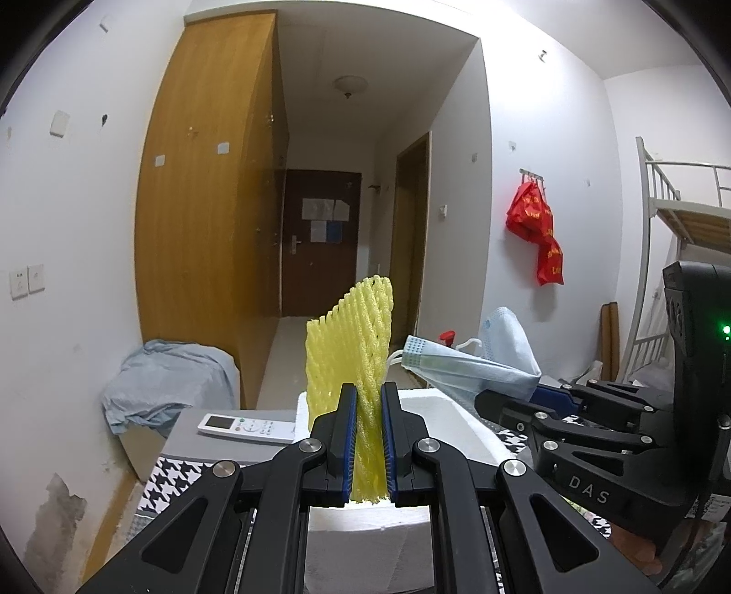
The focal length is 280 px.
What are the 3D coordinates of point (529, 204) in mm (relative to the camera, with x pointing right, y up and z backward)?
(869, 613, -1243)

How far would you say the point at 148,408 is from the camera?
784mm

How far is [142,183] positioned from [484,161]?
183.5 centimetres

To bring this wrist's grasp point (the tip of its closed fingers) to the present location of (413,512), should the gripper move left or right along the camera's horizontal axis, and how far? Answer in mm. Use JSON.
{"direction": "right", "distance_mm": 29}

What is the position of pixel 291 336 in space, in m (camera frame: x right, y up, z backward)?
(-0.855, -0.211, -3.078)

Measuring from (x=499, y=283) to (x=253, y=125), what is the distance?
1.617 meters

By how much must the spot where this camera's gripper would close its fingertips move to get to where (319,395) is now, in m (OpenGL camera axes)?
(-0.023, -0.003, 0.000)

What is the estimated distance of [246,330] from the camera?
5.113ft

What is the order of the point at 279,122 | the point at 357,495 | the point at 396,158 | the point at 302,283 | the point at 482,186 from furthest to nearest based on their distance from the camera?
the point at 302,283, the point at 396,158, the point at 279,122, the point at 482,186, the point at 357,495

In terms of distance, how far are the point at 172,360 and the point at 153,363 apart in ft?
0.352

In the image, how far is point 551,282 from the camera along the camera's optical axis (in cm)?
141.0

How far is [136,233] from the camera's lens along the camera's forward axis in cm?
102.4

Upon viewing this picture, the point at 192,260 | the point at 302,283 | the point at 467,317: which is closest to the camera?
the point at 192,260

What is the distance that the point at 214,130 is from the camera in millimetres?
990

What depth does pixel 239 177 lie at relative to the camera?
111.0 centimetres

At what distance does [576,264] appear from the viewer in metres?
1.538

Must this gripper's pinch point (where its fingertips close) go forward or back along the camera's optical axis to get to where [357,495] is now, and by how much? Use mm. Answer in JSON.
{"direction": "back", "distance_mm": 35}

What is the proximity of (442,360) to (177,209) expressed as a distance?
1.422 meters

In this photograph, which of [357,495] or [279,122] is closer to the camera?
[357,495]

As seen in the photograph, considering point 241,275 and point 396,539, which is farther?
point 241,275

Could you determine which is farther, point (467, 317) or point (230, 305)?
point (467, 317)

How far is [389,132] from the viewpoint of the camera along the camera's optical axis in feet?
9.398

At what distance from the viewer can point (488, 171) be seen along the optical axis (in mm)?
1282

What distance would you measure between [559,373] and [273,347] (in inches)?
103.16

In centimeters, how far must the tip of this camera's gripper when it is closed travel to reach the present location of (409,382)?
216.1

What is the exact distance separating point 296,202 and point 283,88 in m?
1.736

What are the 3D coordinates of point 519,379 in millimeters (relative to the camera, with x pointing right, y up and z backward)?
(88, -35, -144)
